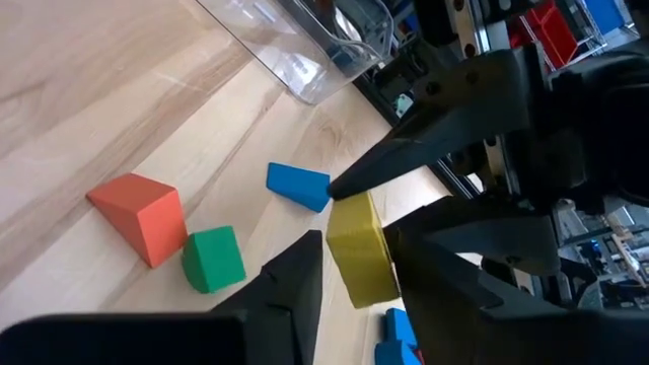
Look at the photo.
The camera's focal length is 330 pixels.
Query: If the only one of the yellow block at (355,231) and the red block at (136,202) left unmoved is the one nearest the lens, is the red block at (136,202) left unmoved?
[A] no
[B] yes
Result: A
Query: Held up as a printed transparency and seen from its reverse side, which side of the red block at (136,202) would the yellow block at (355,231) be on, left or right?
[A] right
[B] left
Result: B
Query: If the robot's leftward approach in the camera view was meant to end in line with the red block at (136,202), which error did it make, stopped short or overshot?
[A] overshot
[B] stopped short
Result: B
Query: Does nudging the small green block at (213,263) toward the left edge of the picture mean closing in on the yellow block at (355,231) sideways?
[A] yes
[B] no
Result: B
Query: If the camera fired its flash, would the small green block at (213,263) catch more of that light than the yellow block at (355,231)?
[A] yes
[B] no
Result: B
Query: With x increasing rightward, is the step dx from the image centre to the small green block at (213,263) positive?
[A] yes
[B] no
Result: B
